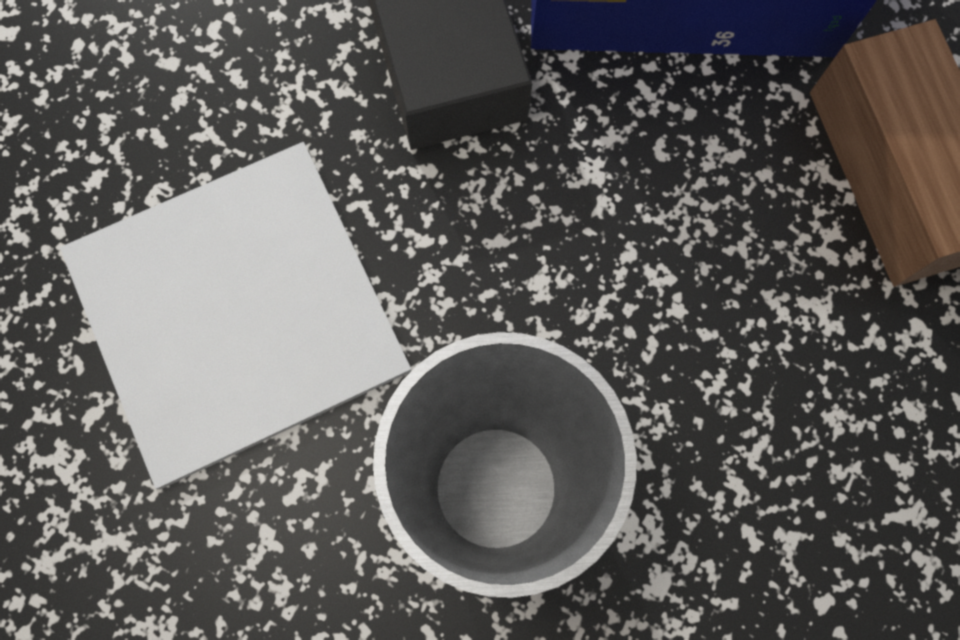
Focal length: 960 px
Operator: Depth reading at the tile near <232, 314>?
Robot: ~14.4 in
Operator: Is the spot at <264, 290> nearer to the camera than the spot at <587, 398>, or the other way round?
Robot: the spot at <587, 398>
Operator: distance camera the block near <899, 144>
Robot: ~13.7 in
